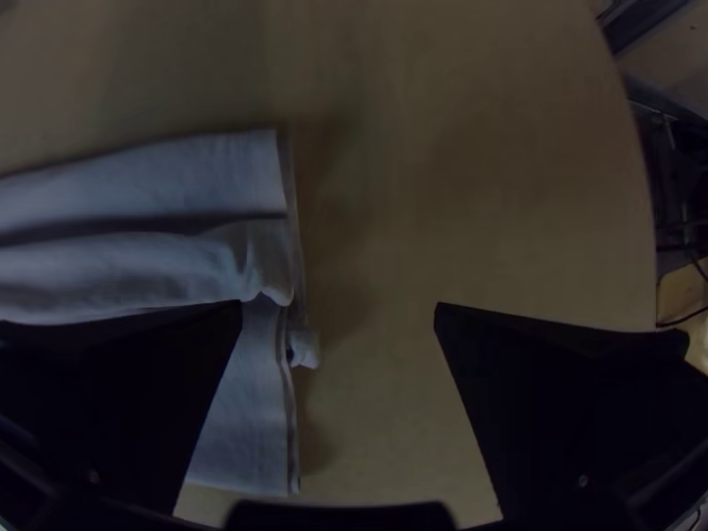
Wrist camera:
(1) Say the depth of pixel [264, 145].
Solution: Approximately 14.6 cm
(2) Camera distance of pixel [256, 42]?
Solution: Approximately 16.3 cm
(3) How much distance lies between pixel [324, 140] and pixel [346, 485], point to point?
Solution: Approximately 19.9 cm
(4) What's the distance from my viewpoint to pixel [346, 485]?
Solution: Approximately 17.2 cm
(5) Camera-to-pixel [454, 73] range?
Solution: Approximately 17.9 cm
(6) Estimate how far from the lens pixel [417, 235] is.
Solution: Approximately 17.6 cm
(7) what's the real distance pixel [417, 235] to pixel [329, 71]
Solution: Approximately 10.5 cm
